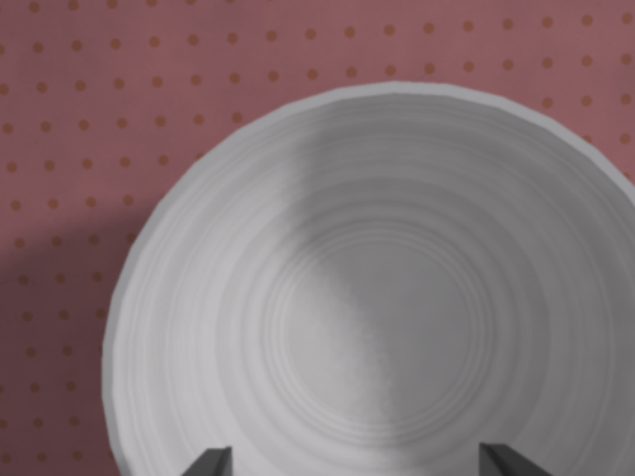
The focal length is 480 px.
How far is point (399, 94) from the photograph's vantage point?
5.11 inches

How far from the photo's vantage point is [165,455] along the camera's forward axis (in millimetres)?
153

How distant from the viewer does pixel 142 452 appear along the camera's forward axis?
5.72 inches

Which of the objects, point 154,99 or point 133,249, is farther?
point 154,99

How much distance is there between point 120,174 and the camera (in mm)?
187

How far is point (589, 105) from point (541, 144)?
0.219ft

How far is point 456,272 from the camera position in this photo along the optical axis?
0.185m

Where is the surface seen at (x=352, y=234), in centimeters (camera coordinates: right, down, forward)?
(1.3, -0.1, 18.3)

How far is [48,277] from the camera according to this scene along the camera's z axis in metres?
0.191

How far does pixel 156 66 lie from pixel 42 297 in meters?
0.102

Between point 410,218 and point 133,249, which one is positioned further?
point 410,218

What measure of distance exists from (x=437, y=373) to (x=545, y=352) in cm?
4.0

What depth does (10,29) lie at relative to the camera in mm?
182

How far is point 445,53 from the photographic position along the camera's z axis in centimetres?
18.2

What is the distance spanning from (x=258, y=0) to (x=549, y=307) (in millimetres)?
155

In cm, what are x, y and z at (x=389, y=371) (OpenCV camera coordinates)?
(2.8, 5.3, 19.0)

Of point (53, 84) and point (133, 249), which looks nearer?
point (133, 249)
